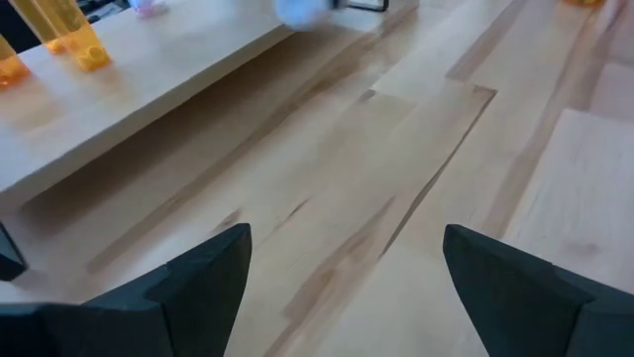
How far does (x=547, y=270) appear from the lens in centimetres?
7.0

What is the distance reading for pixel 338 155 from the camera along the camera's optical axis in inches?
8.48

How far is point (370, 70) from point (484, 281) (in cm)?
23.4

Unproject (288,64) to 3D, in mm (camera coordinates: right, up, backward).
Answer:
(-30, 112, -308)

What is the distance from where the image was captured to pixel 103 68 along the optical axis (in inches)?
9.65

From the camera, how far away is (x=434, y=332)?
135 millimetres

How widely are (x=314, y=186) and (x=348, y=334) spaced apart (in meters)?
0.089

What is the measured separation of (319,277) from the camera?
15.9cm

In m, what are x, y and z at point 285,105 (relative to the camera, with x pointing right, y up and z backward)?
(-0.028, 0.062, -0.262)

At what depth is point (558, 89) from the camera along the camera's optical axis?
0.768 feet

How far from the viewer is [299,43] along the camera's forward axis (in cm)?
33.8

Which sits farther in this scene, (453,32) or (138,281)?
(453,32)

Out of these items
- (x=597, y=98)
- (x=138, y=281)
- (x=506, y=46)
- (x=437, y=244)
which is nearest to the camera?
(x=138, y=281)

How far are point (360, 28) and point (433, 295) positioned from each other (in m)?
0.294

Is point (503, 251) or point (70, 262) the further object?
point (70, 262)

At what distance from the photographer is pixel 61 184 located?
0.229m

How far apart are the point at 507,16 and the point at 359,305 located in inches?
13.11

